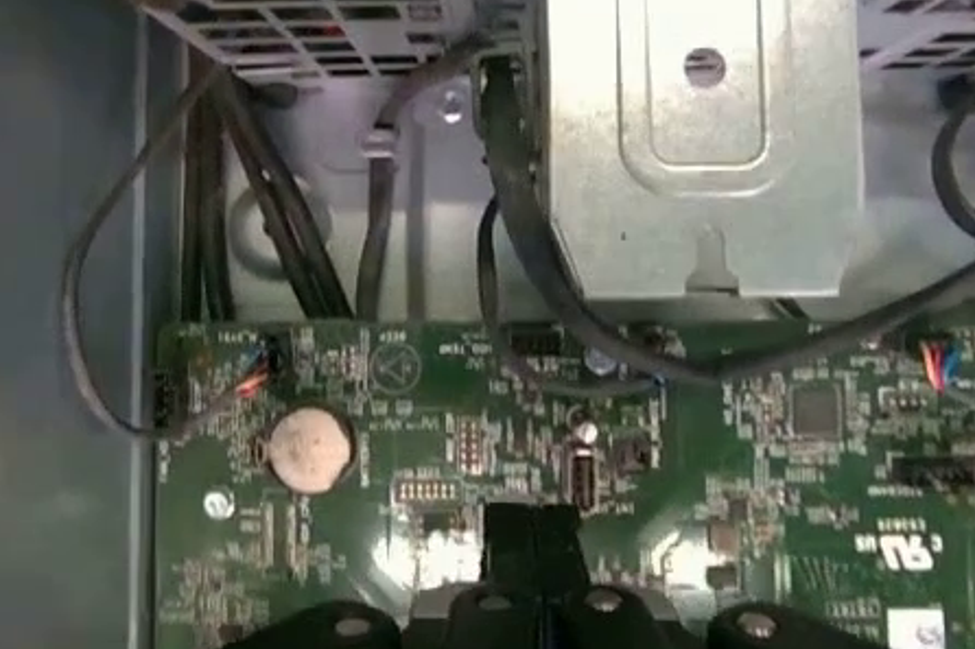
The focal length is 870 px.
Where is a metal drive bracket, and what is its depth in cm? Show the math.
Location: (702, 127)
Opposite edges: (546, 24), (852, 16)
Size in pixels = sqrt((852 - 546)**2 + (24 - 16)**2) = 306 px
Actual size ~ 4.8 cm
Distance = focal length * actual size / size in pixels = 870 * 4.8 / 306 = 13.6 cm
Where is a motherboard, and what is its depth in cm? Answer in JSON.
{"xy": [969, 538], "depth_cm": 20.6}
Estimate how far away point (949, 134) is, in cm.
20.1
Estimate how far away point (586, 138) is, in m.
0.134
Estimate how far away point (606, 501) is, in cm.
21.0
